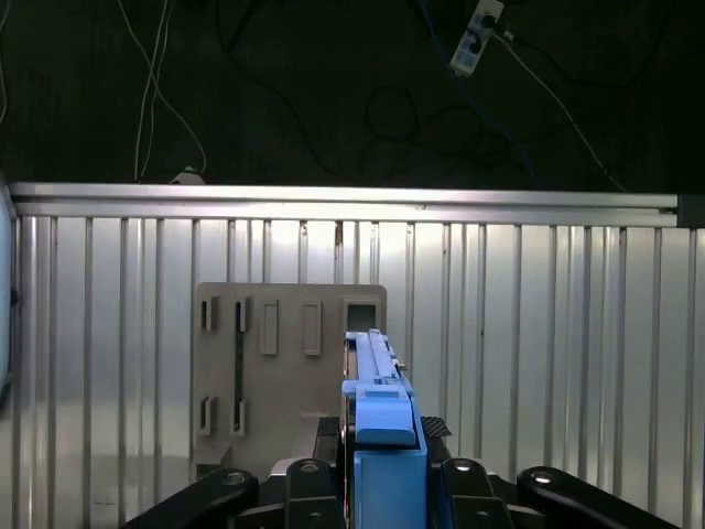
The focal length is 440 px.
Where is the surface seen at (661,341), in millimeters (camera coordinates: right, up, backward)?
(351, -81, -487)

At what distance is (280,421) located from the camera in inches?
18.86

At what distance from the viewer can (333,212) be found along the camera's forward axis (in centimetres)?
48.7

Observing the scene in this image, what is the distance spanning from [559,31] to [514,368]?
1.248 meters

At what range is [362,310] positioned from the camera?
459mm

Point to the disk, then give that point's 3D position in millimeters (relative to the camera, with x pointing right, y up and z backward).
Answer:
(381,423), at (9, -44, -123)

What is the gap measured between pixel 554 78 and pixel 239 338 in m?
1.291

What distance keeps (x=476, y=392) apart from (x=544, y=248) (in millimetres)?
178

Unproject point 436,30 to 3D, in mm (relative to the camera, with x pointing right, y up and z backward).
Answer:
(260, 716, -1300)

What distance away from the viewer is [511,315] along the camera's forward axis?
48.7 centimetres

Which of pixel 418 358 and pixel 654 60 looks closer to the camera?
pixel 418 358

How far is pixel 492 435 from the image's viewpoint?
0.486 meters

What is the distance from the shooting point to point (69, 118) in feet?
4.340

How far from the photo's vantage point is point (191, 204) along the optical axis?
1.597ft

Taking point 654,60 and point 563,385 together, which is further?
point 654,60

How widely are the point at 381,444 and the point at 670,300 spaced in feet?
1.661

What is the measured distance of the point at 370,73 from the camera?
130.3 centimetres

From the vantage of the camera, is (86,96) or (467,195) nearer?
(467,195)
